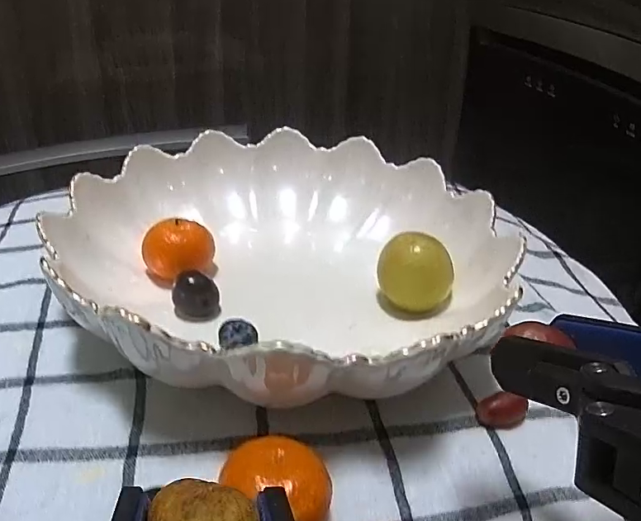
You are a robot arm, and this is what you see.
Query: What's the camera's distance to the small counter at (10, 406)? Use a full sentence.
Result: The camera's distance to the small counter at (10, 406) comes out to 21.6 centimeters.
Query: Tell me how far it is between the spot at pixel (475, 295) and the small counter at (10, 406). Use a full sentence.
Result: The spot at pixel (475, 295) and the small counter at (10, 406) are 26.7 centimeters apart.
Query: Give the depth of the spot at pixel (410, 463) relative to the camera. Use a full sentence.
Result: The range from the camera to the spot at pixel (410, 463) is 22.2 centimeters.
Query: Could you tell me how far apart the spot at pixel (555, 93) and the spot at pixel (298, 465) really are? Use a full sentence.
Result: The straight-line distance between the spot at pixel (555, 93) and the spot at pixel (298, 465) is 71.2 centimeters.
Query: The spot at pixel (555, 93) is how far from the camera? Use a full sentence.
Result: The image puts the spot at pixel (555, 93) at a depth of 68.3 centimeters.
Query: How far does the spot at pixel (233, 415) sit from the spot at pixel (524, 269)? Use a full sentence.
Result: distance from the spot at pixel (524, 269) to the spot at pixel (233, 415) is roughly 27.1 centimeters
